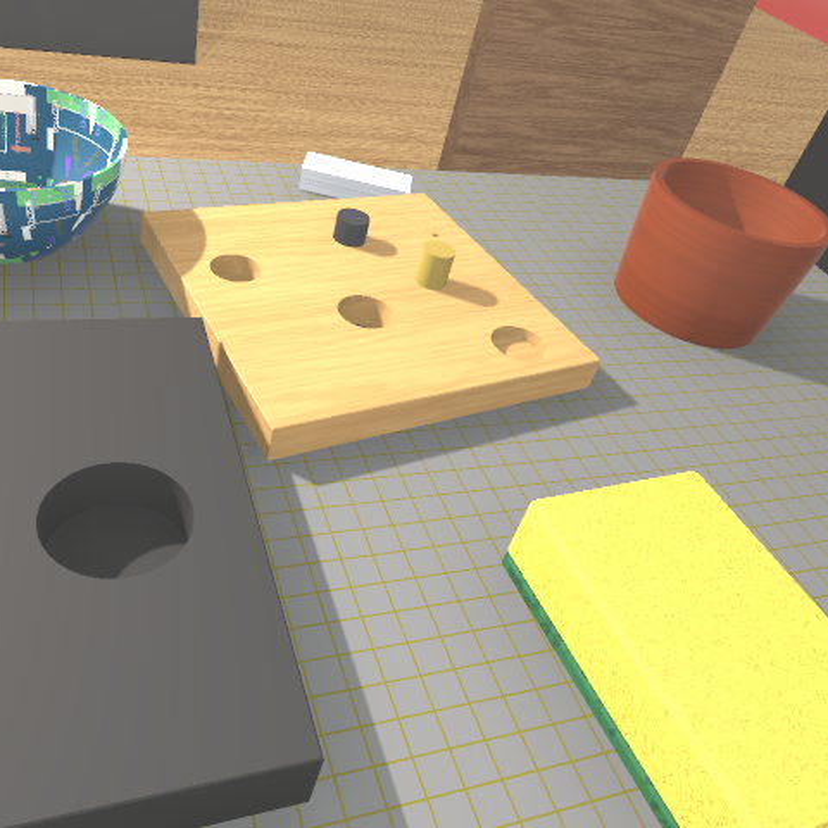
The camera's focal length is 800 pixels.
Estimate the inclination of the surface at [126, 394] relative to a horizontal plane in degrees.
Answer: 0
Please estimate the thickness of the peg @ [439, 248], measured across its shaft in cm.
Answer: 1.6
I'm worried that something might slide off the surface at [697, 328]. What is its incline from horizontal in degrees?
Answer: 84
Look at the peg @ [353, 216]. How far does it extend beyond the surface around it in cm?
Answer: 1.2
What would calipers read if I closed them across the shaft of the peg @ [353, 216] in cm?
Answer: 1.6
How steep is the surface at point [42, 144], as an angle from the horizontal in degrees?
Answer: 61
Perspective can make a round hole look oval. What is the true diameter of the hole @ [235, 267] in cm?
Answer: 2.3
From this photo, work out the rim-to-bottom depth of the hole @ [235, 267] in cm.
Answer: 1.0
